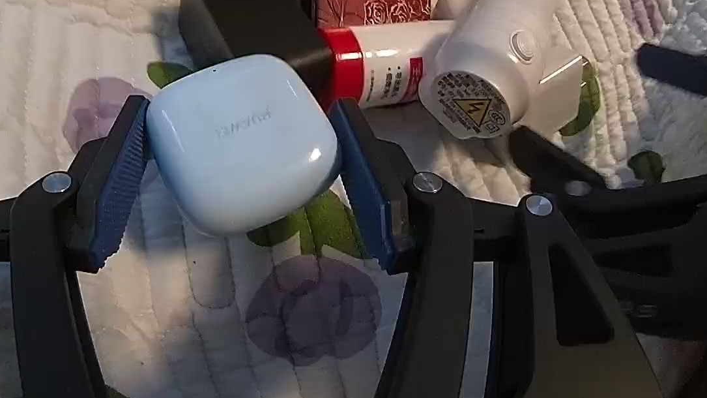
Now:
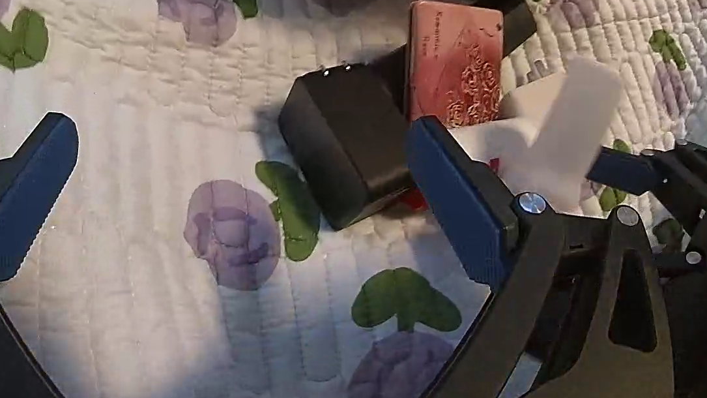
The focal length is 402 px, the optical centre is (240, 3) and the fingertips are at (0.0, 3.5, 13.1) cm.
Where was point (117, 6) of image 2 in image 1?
out of view
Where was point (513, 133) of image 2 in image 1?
[446, 33]
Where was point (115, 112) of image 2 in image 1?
[3, 11]
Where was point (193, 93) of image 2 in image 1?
out of view
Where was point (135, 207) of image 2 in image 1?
[6, 96]
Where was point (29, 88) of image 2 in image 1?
out of view
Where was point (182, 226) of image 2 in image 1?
[61, 120]
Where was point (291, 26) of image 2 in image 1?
out of view
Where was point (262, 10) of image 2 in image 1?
out of view
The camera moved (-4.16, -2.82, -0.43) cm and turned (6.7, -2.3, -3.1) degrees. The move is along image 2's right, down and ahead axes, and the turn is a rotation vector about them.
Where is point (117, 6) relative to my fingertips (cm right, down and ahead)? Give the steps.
Match in image 1: out of view, so can't triangulate
Estimated depth ≈ 18.4 cm
Right of the camera ≈ -5.8 cm
Down from the camera ≈ 0.1 cm
From the fingertips = (right, down, depth) − fingertips = (-5.8, 0.1, 18.4) − (0.0, 3.5, 13.1) = (-5.8, -3.4, 5.3) cm
If I closed now, would that point be between the fingertips? no
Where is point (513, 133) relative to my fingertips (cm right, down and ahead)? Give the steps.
Match in image 1: (446, 33)
Lens distortion: too large to triangulate
Estimated depth ≈ 15.6 cm
Right of the camera ≈ 13.4 cm
Down from the camera ≈ 6.3 cm
From the fingertips = (right, down, depth) − fingertips = (13.4, 6.3, 15.6) − (0.0, 3.5, 13.1) = (13.4, 2.8, 2.5) cm
If I closed now, would that point be between the fingertips? no
